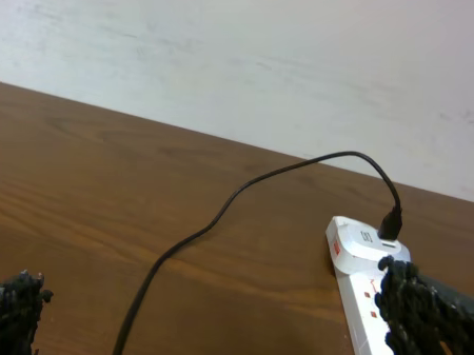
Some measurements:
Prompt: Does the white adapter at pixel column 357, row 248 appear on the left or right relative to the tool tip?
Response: Right

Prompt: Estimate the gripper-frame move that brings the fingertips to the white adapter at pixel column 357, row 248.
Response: Right by 14.9 cm, down by 12.7 cm, forward by 19.8 cm

